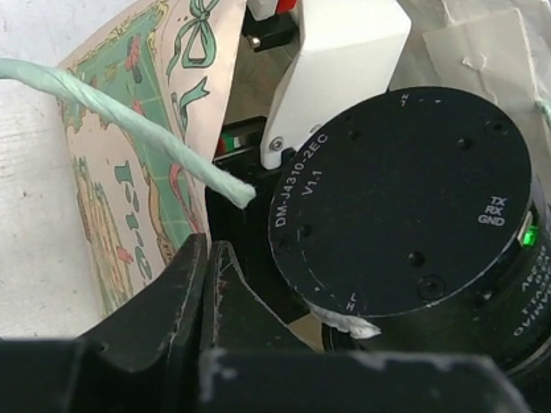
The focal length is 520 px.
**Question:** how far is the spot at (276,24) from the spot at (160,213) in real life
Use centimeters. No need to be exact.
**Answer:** 8 centimeters

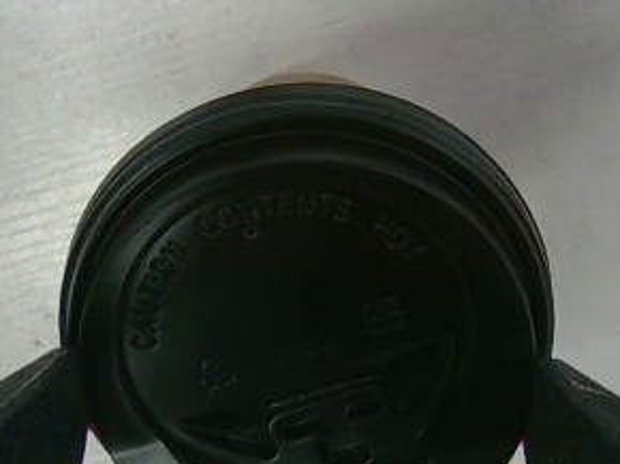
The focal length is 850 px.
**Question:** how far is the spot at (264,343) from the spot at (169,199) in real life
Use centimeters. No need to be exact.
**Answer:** 3 centimeters

